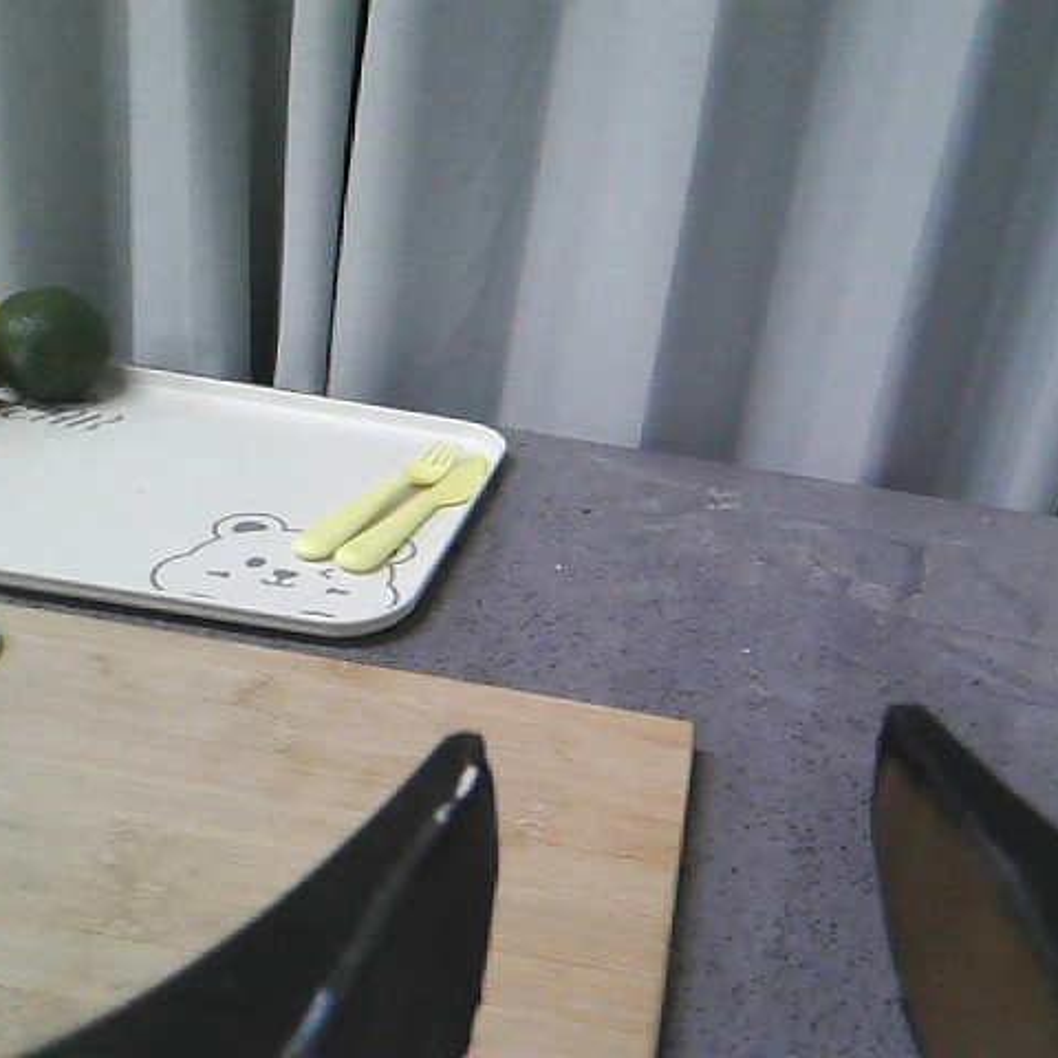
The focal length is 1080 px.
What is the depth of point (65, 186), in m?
0.76
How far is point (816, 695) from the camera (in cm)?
51.1
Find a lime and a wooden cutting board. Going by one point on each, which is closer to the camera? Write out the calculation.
Lime: at (49, 342), depth: about 64.7 cm
Wooden cutting board: at (166, 776), depth: about 37.7 cm
Comparison: 37.7 < 64.7
Closer to the camera: wooden cutting board
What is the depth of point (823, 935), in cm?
37.4
